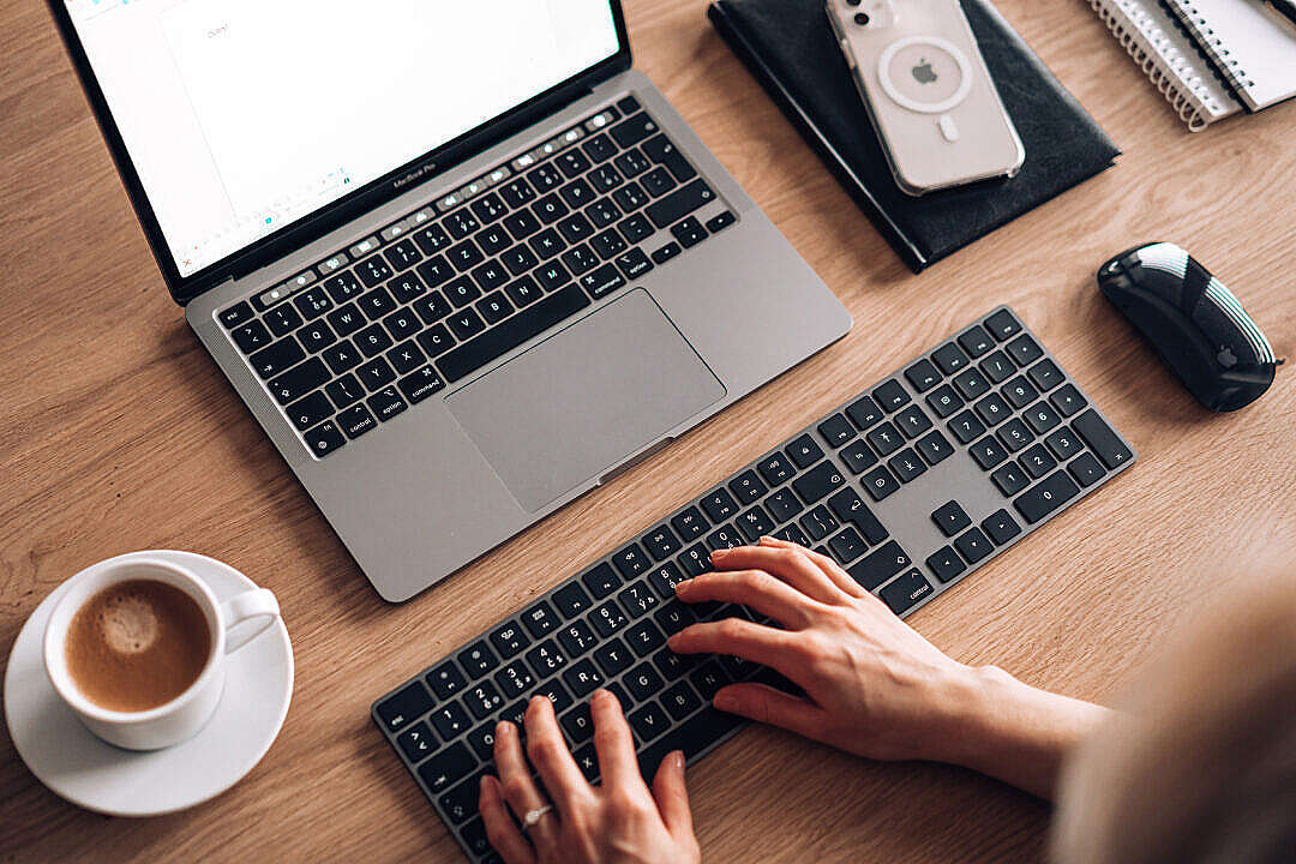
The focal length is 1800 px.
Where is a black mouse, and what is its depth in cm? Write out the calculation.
Location: (1192, 324)
Endpoints: (1121, 253), (1261, 394)
Size in pixels = √((1261 - 1121)² + (394 - 253)²) = 199 px
True size ≈ 11.2 cm
Distance = focal length · true size / size in pixels = 1800 · 11.2 / 199 = 101.3 cm
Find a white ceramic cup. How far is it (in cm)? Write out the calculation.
Location: (197, 694)
Endpoints: (60, 694), (275, 600)
Size in pixels = √((275 - 60)² + (694 - 600)²) = 235 px
True size ≈ 11.2 cm
Distance = focal length · true size / size in pixels = 1800 · 11.2 / 235 = 85.8 cm
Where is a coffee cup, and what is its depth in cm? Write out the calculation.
Location: (153, 639)
Endpoints: (49, 678), (277, 605)
Size in pixels = √((277 - 49)² + (678 - 605)²) = 239 px
True size ≈ 11.5 cm
Distance = focal length · true size / size in pixels = 1800 · 11.5 / 239 = 86.6 cm
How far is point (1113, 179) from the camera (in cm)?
109.2
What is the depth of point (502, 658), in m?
0.932
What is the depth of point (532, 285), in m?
1.014
